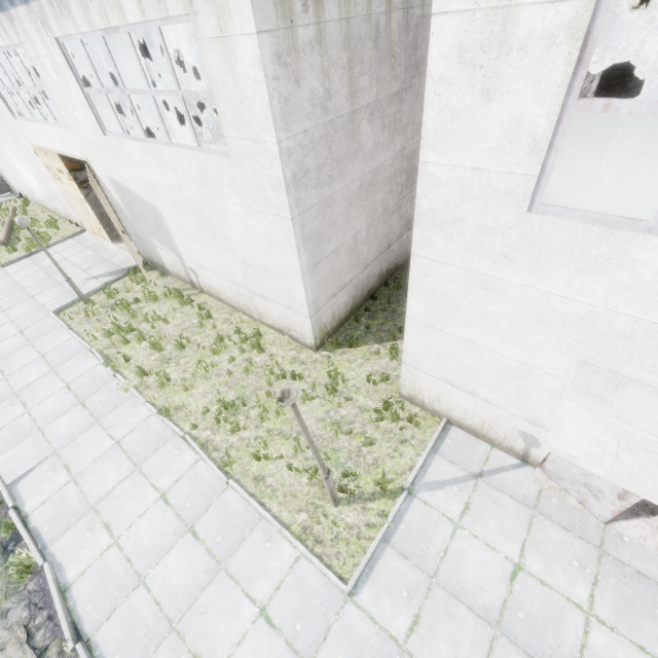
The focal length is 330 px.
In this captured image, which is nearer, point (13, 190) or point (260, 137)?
point (260, 137)

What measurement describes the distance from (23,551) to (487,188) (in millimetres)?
10019

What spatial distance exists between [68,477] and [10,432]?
257cm

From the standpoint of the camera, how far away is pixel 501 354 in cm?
530

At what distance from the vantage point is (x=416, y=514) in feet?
20.0

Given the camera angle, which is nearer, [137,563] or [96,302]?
[137,563]

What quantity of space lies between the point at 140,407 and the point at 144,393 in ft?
1.25

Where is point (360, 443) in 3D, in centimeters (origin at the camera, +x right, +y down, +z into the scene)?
(68, 250, 718)

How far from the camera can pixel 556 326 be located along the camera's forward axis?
14.6 ft

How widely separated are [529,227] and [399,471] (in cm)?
503

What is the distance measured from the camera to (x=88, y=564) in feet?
19.7

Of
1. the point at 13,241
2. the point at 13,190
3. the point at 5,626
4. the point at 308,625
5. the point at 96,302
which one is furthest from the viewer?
the point at 13,190

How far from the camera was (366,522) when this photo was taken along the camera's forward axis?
607 centimetres

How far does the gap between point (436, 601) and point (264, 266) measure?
7.34m

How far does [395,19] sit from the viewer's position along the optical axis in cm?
671

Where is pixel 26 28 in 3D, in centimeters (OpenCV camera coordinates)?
(-772, -767, 839)

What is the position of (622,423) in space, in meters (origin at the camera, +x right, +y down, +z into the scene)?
(3.42, 1.10, 3.84)

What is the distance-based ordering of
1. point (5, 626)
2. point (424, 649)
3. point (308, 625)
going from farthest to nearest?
point (5, 626) > point (308, 625) > point (424, 649)

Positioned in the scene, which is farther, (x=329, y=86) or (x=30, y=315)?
(x=30, y=315)

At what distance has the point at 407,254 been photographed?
11758 mm

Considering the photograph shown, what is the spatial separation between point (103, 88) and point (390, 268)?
897cm

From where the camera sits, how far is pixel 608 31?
35.9ft

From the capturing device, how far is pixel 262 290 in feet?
29.4
